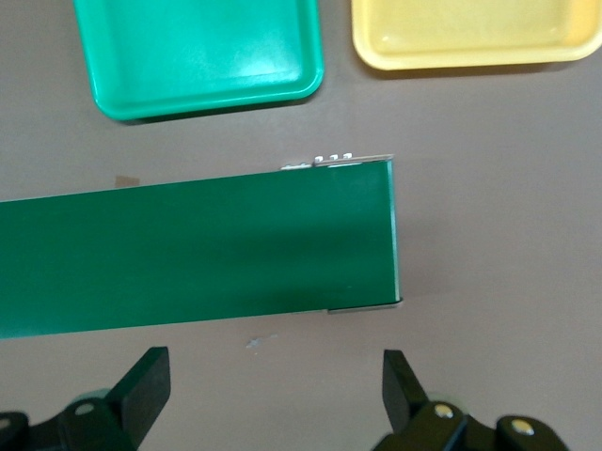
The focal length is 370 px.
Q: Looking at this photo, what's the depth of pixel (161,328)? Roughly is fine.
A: The camera is 47 centimetres from pixel (161,328).
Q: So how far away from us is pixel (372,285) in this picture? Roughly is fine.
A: That's 38 centimetres.
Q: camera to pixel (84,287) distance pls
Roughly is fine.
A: It's 38 centimetres away.
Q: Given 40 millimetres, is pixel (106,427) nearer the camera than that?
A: no
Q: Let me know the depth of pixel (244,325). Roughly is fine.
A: Maybe 47 centimetres.
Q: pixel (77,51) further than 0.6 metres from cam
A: no
